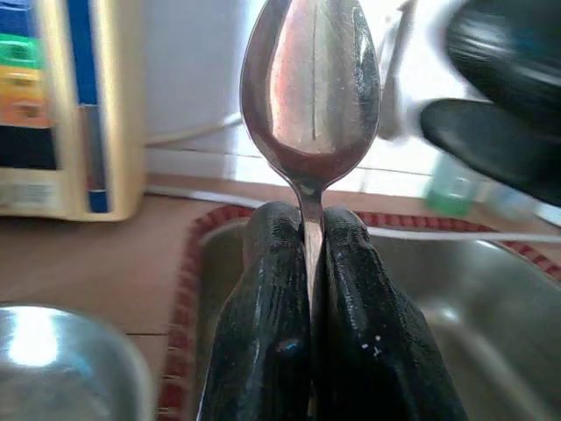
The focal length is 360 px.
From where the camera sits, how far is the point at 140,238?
322mm

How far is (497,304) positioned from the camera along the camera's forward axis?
0.46 metres

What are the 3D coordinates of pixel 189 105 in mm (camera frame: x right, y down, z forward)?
(-112, -123, 421)

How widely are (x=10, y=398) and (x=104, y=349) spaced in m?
0.05

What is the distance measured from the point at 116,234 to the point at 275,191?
0.679 ft

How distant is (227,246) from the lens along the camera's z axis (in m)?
0.38

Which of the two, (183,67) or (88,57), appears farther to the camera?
(183,67)

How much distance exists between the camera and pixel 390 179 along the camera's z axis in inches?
20.44

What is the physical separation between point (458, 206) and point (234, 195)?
11.89 inches

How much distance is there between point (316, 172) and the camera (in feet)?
0.34

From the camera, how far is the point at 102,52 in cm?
23.9

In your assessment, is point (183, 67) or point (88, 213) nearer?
point (88, 213)

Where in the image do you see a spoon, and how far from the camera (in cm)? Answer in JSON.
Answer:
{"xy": [311, 87], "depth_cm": 10.3}

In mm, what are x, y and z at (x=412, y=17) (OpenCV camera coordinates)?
(151, -226, 417)

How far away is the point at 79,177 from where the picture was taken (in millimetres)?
272

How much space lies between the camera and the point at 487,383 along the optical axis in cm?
42.8

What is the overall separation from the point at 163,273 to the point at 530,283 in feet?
1.37

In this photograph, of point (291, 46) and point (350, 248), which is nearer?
point (350, 248)
